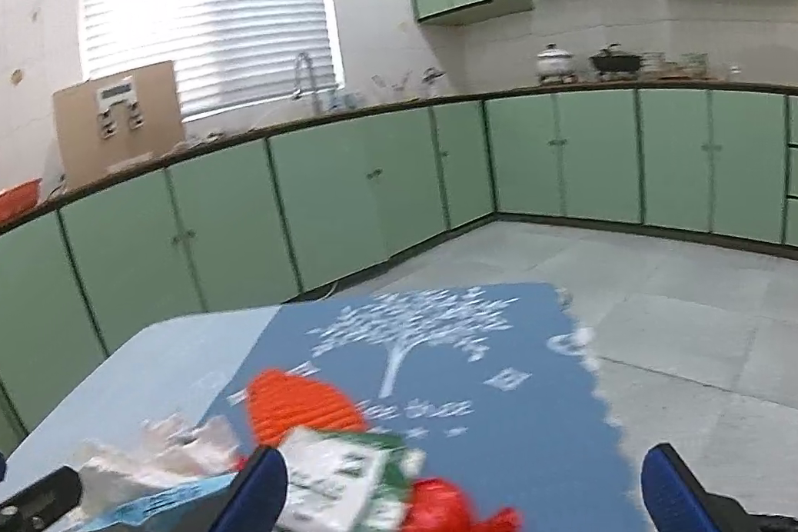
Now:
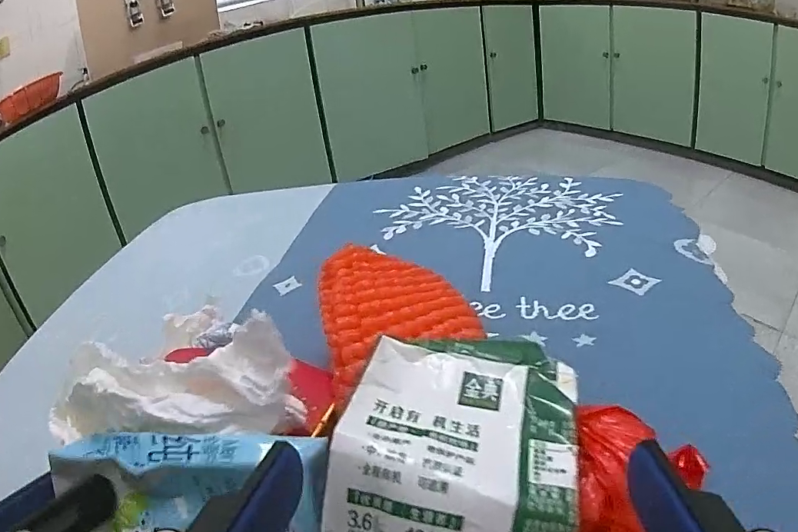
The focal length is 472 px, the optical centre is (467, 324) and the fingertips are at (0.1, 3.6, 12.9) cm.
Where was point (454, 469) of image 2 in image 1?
[317, 509]
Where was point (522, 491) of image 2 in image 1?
[357, 527]
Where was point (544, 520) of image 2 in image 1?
out of view
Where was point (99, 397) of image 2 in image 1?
[101, 475]
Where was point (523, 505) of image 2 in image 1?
out of view
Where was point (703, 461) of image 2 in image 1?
[520, 519]
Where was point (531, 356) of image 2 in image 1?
[392, 443]
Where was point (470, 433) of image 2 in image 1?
[338, 490]
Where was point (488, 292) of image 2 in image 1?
[389, 396]
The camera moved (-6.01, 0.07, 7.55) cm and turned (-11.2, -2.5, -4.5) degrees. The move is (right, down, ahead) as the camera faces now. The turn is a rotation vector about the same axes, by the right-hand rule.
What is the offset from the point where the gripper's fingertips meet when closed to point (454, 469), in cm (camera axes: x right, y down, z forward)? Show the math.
Match in image 1: (317, 509)
Lens distortion: too large to triangulate
Estimated depth ≈ 12.5 cm
Right of the camera ≈ -0.4 cm
Down from the camera ≈ 4.0 cm
Offset = (right, down, depth) - fingertips = (-0.4, 4.0, 12.5) - (0.1, 3.6, 12.9) = (-0.5, 0.4, -0.4) cm
Between the fingers? yes
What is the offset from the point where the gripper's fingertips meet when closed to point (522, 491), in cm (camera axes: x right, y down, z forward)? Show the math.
Match in image 1: (357, 527)
Lens distortion: too large to triangulate
Estimated depth ≈ 12.2 cm
Right of the camera ≈ 1.5 cm
Down from the camera ≈ 4.5 cm
Offset = (right, down, depth) - fingertips = (1.5, 4.5, 12.2) - (0.1, 3.6, 12.9) = (1.4, 0.9, -0.7) cm
Between the fingers? yes
